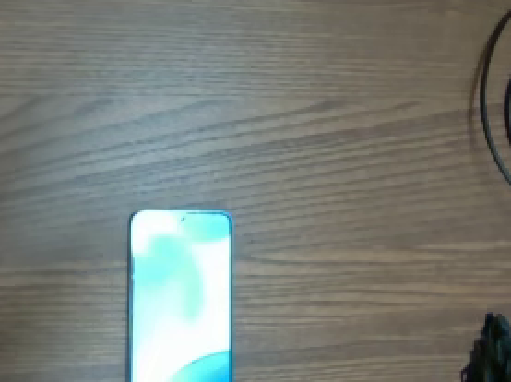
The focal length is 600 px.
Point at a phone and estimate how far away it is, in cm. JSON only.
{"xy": [181, 238], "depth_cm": 43.9}
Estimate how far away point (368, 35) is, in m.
0.504
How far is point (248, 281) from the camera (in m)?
0.455
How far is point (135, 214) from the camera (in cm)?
43.8
